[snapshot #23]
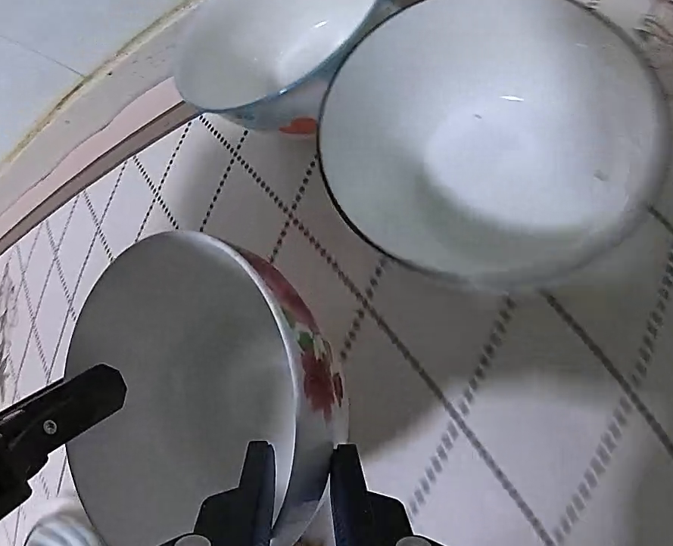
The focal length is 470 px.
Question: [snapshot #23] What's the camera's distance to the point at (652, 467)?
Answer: 4.9 inches.

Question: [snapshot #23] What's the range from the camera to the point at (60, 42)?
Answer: 10.5 inches.

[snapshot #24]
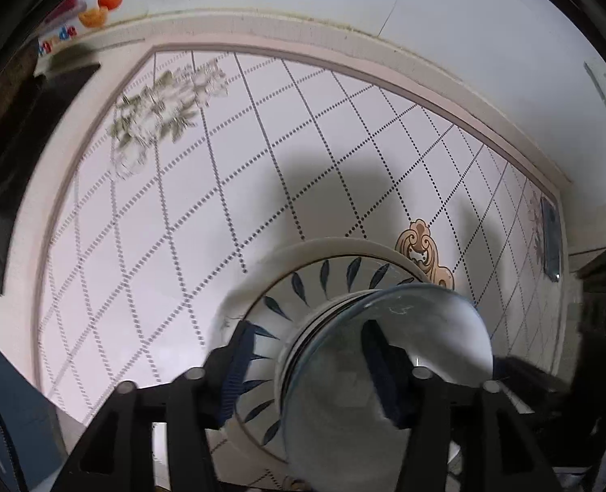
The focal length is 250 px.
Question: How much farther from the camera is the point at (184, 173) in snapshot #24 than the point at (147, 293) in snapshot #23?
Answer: 2.4 inches.

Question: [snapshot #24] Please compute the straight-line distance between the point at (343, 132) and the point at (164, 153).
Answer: 7.6 inches.

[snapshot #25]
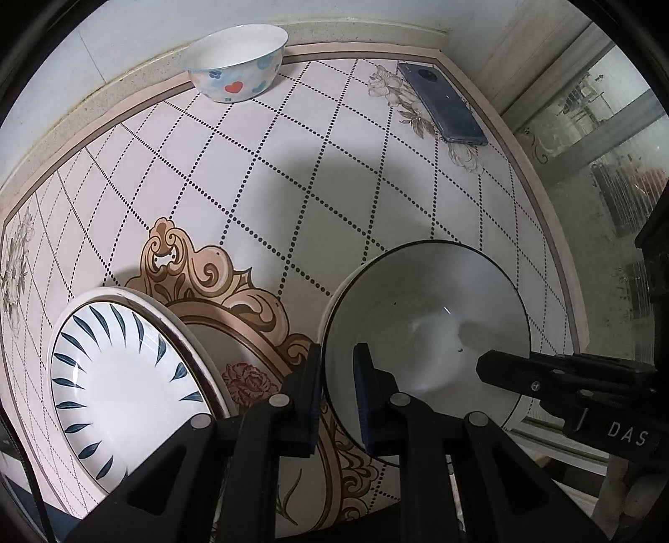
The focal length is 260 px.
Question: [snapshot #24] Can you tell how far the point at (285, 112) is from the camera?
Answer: 9.8 inches.

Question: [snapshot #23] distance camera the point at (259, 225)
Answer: 9.2 inches.

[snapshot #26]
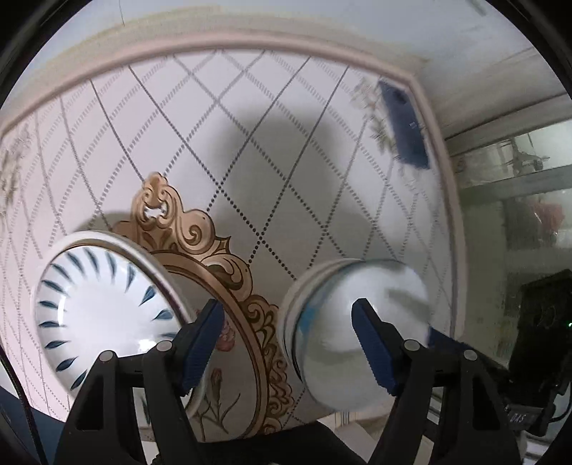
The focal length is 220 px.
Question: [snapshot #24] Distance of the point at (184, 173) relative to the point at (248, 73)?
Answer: 6.2 inches.

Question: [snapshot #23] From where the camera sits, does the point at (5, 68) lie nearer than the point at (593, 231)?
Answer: No.

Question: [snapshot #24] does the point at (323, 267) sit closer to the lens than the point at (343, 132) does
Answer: Yes.

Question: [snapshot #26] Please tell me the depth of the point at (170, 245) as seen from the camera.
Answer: 7.4 inches.

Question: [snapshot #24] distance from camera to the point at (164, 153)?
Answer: 8.6 inches.

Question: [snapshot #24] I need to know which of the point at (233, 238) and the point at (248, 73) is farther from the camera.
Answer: The point at (248, 73).

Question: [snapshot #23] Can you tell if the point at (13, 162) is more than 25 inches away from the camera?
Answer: No.

